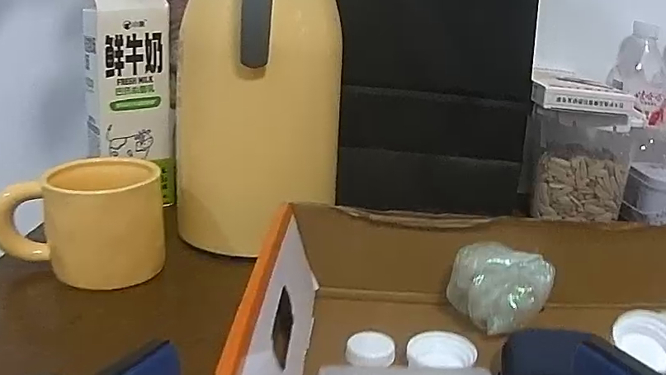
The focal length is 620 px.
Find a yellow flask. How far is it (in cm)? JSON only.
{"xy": [256, 102], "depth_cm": 45.7}
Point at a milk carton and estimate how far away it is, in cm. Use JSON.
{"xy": [129, 68], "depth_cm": 53.4}
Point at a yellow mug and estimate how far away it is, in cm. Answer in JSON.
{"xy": [105, 222], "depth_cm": 40.7}
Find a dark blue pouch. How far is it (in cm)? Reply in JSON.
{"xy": [532, 362], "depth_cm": 32.4}
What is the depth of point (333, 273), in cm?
43.7
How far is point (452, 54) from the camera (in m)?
0.596
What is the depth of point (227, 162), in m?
0.472
